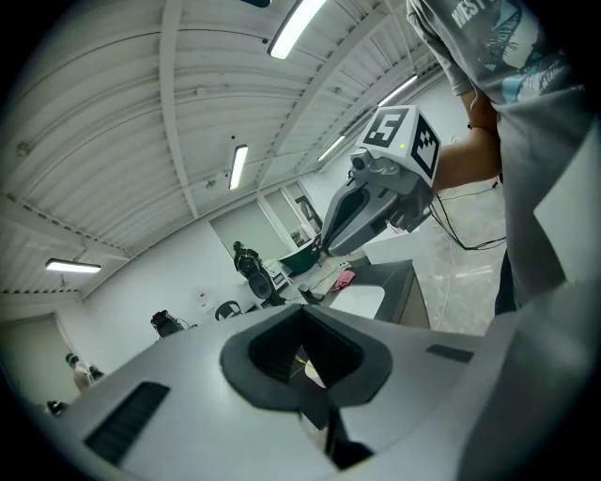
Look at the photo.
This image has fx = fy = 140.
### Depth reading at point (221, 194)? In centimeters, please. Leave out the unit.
303

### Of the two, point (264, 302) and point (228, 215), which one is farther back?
point (228, 215)

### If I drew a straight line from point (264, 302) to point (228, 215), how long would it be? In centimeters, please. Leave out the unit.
235

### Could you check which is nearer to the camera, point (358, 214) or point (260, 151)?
point (358, 214)

